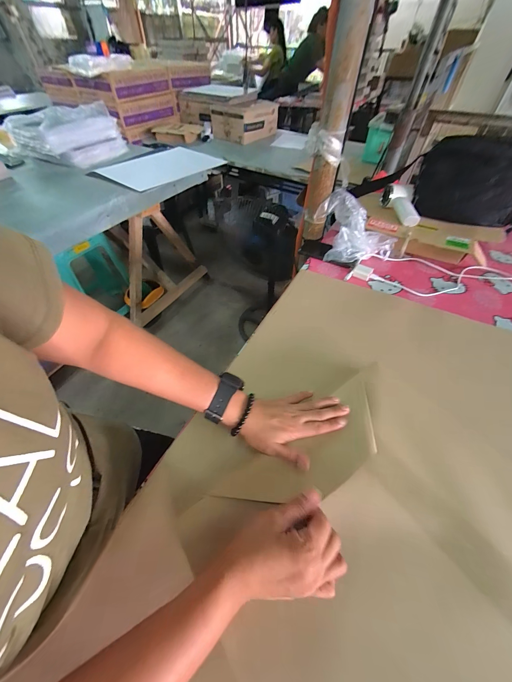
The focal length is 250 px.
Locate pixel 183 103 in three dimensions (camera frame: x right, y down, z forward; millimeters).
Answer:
(-565, -1856, 1942)

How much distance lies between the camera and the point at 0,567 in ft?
0.483

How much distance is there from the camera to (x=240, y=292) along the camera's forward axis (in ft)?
6.033

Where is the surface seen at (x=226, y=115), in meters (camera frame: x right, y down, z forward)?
(-0.206, -1.584, 1.747)

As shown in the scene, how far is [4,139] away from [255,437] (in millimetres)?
2095

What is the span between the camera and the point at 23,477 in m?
0.159

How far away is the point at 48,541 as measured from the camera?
18.5 centimetres

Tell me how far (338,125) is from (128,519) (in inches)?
31.76

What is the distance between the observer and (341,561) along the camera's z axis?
0.799 ft

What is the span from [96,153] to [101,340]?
136.6 cm

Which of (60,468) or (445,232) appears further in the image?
(445,232)

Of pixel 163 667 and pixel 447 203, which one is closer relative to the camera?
pixel 163 667

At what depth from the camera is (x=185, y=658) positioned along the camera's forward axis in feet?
0.639

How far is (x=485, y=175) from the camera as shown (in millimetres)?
594

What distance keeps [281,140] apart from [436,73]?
0.972 metres

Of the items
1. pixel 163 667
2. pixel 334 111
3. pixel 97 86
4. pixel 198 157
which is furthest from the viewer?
pixel 97 86

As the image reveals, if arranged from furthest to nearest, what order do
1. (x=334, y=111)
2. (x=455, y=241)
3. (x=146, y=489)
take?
(x=455, y=241) → (x=334, y=111) → (x=146, y=489)

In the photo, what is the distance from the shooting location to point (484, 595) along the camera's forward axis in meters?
0.246

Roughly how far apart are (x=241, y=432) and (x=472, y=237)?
755 millimetres

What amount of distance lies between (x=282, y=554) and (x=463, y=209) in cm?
85.9

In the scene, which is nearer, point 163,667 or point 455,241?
point 163,667

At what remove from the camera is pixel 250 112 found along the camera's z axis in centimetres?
180.6

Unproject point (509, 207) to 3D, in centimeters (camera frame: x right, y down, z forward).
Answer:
(62.6, -32.9, 61.5)
